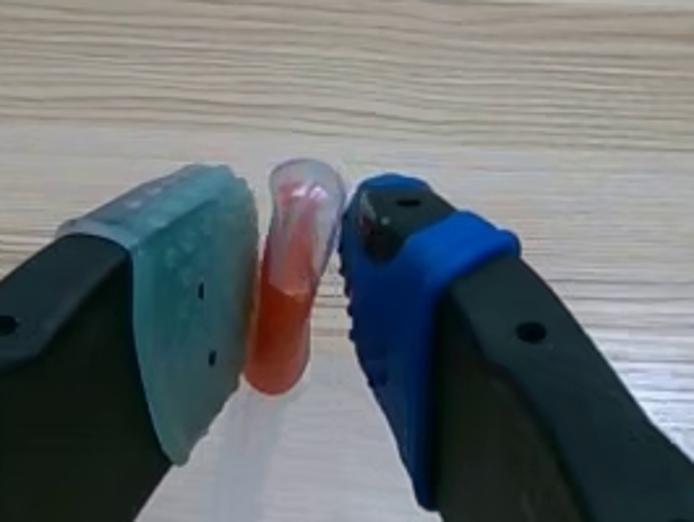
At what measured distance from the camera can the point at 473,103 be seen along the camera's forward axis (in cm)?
35.4

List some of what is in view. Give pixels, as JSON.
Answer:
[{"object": "orange-red bulb", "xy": [285, 319]}]

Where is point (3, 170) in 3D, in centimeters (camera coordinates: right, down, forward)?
(-11.2, -3.0, 33.9)

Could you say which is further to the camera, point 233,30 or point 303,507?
point 233,30

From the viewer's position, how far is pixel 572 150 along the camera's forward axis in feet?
1.114

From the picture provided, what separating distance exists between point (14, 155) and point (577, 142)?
0.189 metres

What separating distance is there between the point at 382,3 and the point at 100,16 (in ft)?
0.350

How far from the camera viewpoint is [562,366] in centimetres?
7.9

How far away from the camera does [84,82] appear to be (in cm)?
36.4

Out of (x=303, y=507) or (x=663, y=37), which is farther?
(x=663, y=37)

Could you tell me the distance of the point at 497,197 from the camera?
0.328 metres

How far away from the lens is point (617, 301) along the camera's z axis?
0.303m

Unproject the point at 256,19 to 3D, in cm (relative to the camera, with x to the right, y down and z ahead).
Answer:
(-3.4, -9.1, 38.2)

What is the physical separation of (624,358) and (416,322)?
21.1cm

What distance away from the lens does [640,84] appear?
35.7cm

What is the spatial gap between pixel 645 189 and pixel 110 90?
0.613ft

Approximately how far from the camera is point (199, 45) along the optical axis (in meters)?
0.373
